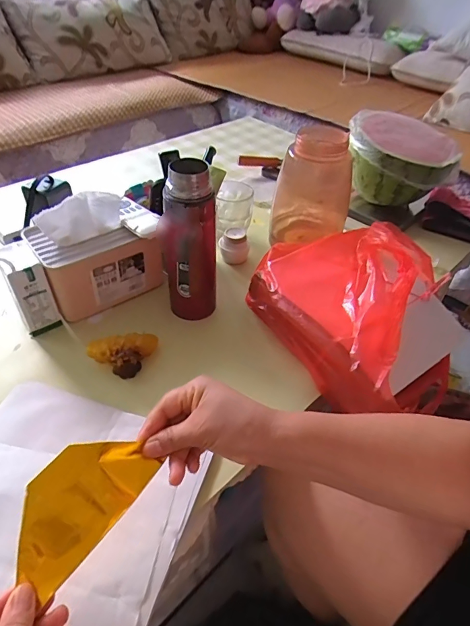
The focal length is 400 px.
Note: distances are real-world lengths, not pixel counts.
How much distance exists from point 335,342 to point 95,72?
1697 millimetres

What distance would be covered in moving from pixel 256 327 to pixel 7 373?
330 mm

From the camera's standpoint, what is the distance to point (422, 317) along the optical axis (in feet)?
2.879

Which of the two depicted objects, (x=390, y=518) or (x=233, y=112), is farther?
(x=233, y=112)

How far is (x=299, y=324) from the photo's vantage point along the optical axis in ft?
1.626

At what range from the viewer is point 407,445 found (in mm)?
342

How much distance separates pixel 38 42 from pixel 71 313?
4.898 ft

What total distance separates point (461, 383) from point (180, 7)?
76.16 inches

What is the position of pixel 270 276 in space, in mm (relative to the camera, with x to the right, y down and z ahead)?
(48, -49, 534)

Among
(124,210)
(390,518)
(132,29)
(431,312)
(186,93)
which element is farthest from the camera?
(132,29)

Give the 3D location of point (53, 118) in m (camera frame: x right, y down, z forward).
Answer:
(-0.571, -0.611, 1.248)

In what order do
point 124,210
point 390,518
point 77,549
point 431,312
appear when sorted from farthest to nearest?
point 431,312
point 124,210
point 390,518
point 77,549

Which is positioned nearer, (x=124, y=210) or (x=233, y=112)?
(x=124, y=210)

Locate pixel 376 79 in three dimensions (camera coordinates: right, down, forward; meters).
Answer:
(0.652, -1.074, 1.826)

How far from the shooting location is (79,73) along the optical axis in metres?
1.593

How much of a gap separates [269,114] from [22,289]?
124.7 centimetres

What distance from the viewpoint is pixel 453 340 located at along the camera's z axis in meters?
0.893

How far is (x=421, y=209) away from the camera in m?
0.808

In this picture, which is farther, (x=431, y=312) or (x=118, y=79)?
(x=118, y=79)

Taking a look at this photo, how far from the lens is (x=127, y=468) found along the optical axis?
34.2cm

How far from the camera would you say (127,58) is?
1658 mm

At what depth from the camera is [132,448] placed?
34.9 centimetres

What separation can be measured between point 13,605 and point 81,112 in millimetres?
1367
